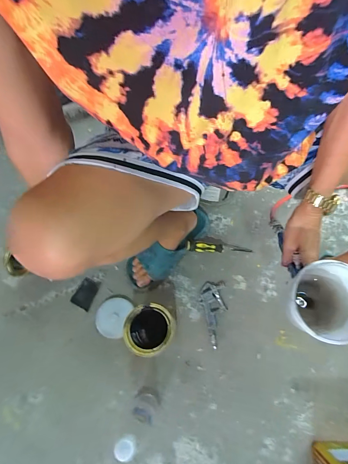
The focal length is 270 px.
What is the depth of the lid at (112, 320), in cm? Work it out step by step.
Edge pixels: (121, 295), (104, 337)
Physical size across the view ≈ 11.4 cm
Apparent size = √((121 - 104)² + (337 - 295)²) = 45 px
Depth = focal length × physical size / apparent size = 270 × 11.4 / 45 = 68.4 cm
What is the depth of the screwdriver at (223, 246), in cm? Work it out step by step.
Edge pixels: (187, 249), (252, 250)
Physical size across the view ≈ 17.8 cm
Apparent size = √((252 - 187)² + (250 - 249)²) = 65 px
Depth = focal length × physical size / apparent size = 270 × 17.8 / 65 = 73.9 cm
